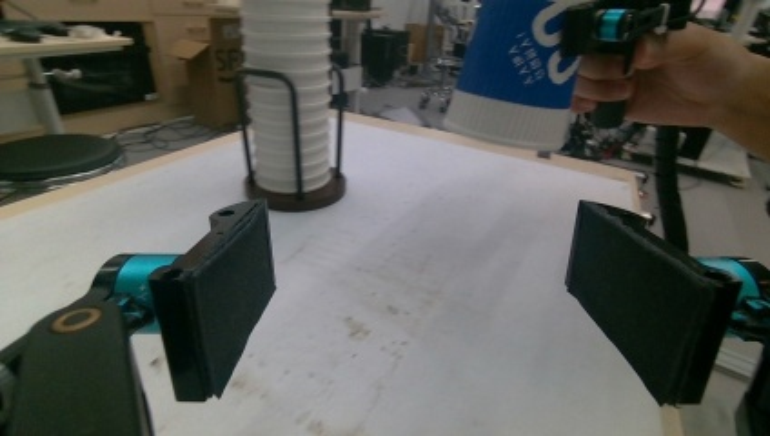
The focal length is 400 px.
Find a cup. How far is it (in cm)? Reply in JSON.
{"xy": [511, 97], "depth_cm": 21.8}
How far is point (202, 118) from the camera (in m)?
2.665
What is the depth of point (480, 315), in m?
0.275
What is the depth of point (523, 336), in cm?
26.0
